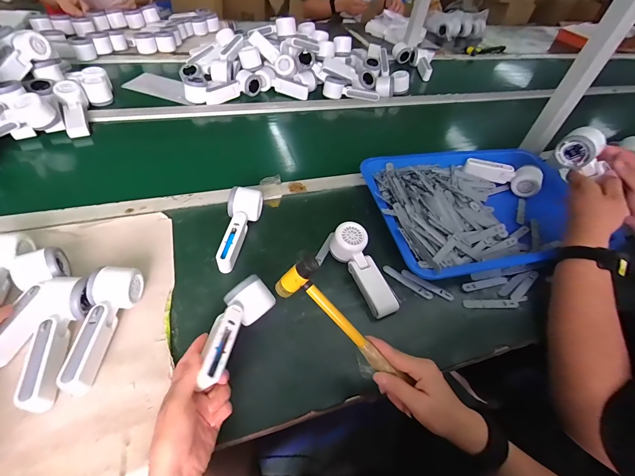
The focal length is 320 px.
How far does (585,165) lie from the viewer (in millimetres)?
561

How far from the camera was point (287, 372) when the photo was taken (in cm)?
45.7

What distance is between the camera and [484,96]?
110.1 centimetres

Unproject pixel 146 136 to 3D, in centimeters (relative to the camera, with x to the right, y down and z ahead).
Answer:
(-47.4, -28.2, 88.4)

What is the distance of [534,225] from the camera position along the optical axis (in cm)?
68.4

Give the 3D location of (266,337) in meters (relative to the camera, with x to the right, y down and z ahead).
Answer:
(-0.075, 0.145, 0.468)

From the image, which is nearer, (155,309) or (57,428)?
(57,428)

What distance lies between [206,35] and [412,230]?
1.162 meters

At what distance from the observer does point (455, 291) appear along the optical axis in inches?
21.90

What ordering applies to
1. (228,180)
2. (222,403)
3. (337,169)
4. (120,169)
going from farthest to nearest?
1. (337,169)
2. (228,180)
3. (120,169)
4. (222,403)

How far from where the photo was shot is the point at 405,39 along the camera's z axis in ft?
4.166

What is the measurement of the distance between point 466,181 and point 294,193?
0.400m

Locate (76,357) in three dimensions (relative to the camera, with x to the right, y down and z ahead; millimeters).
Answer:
(-293, 145, 388)

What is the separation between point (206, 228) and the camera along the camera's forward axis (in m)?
0.588

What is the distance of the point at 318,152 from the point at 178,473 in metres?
1.870

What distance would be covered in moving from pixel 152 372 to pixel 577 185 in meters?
0.742

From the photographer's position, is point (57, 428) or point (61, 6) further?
point (61, 6)

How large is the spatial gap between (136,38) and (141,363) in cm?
105.4

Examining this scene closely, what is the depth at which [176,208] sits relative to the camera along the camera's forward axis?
2.000ft

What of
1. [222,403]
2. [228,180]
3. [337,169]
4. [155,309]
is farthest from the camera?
[337,169]

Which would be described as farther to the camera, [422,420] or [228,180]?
[228,180]

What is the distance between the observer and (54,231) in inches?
21.34

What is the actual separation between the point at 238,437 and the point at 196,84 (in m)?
0.817
